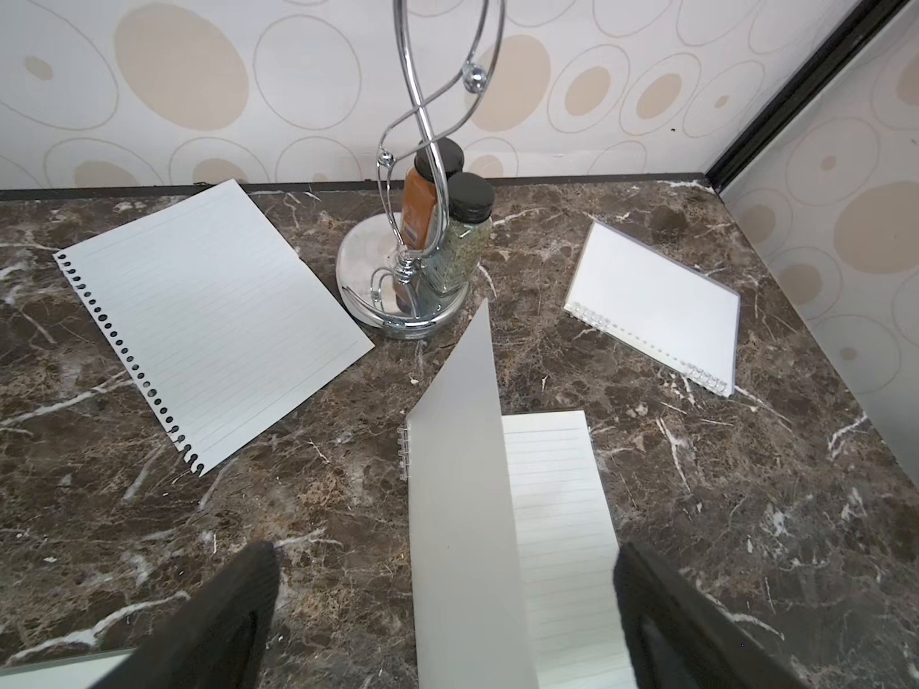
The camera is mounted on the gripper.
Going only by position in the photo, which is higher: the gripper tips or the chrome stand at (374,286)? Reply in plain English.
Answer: The chrome stand at (374,286) is higher in the photo.
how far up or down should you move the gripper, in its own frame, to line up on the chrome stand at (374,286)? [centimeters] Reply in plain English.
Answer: Move the gripper 3.9cm down.
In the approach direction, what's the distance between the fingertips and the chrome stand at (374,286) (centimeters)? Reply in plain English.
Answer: About 30.8cm along the axis.
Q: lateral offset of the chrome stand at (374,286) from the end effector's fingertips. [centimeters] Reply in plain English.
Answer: Close to 6.9cm to the left.
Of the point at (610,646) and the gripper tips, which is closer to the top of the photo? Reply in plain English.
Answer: The gripper tips are closer to the top edge than the point at (610,646).
